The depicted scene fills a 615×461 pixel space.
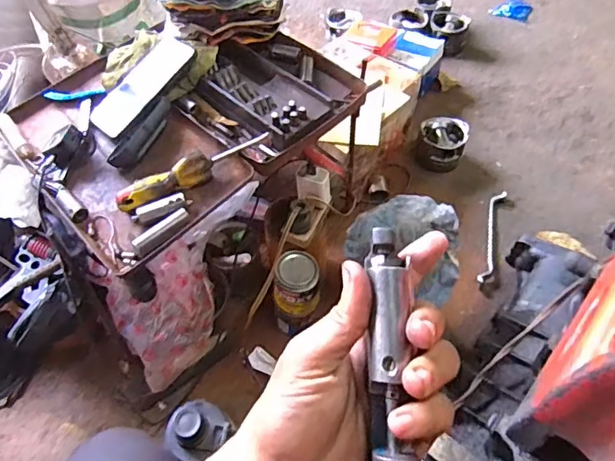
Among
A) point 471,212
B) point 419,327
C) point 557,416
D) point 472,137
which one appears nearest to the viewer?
point 419,327

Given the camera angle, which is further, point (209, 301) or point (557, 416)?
point (209, 301)

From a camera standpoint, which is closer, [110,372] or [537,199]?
[110,372]

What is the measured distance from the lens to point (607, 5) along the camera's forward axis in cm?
146.8

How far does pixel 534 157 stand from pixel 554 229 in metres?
0.187

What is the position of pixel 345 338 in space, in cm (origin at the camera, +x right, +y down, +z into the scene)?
(1.8, 5.3, 27.9)

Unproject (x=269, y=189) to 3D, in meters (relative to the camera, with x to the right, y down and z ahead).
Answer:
(-0.071, -0.077, 0.934)

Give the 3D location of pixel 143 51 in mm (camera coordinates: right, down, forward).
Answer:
(-242, -264, 706)

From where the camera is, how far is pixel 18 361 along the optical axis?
0.827 metres

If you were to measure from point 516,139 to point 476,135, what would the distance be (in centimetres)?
8.2

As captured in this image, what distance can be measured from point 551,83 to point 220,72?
91.5 centimetres

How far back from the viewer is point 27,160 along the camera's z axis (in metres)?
0.651

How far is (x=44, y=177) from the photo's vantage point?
61.1cm

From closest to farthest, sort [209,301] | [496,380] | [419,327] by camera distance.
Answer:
[419,327]
[496,380]
[209,301]

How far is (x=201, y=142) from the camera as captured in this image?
0.654 meters

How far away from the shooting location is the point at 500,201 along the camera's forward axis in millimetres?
1055

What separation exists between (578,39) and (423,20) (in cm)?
41.0

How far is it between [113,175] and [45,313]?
7.71 inches

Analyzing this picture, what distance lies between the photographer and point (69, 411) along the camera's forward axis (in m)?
0.828

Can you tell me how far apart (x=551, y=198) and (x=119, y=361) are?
2.829ft

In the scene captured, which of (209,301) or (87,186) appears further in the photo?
(209,301)

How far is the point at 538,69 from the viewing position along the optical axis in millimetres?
1293

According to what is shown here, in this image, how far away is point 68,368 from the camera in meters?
0.853
